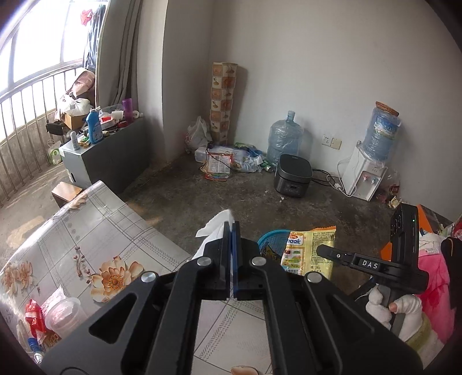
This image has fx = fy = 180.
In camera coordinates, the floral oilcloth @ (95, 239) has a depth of 26.0 cm.
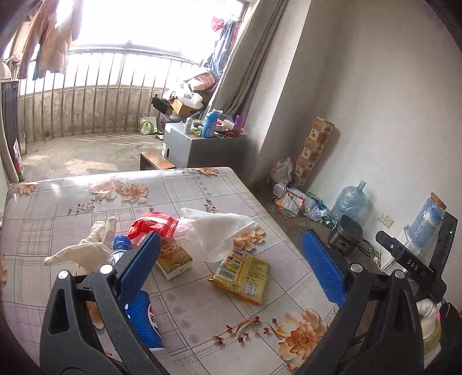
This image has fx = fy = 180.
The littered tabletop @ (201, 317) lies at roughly 20.1 cm from the camera.
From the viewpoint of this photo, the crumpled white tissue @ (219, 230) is 25.9 cm away.
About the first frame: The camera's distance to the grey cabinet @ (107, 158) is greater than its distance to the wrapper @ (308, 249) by 58.6 cm.
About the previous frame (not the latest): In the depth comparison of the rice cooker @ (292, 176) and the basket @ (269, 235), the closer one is the basket.
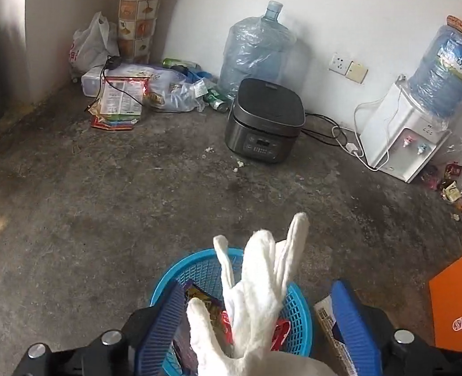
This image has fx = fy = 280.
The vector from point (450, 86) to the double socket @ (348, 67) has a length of 47.2 cm.
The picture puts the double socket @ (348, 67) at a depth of 108.7 cm.
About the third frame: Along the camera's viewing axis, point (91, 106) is 93.3 cm out.
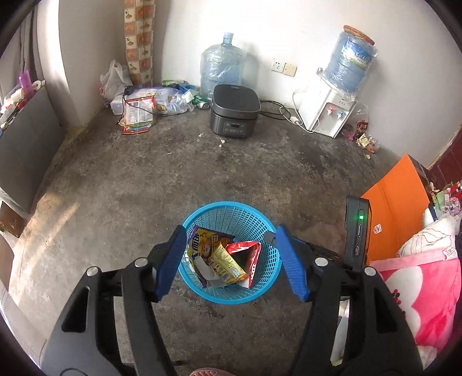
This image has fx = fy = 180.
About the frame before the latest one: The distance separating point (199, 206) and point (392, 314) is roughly 64.5 cm.
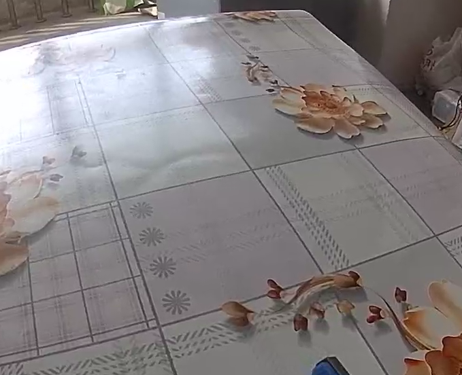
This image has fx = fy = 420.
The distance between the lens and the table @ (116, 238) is 24.2 cm.
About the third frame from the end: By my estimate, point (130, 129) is 91.2 cm from the camera.
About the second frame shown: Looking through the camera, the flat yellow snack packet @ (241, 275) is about 27.2 cm away.
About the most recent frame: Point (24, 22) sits 202.7 cm from the camera.
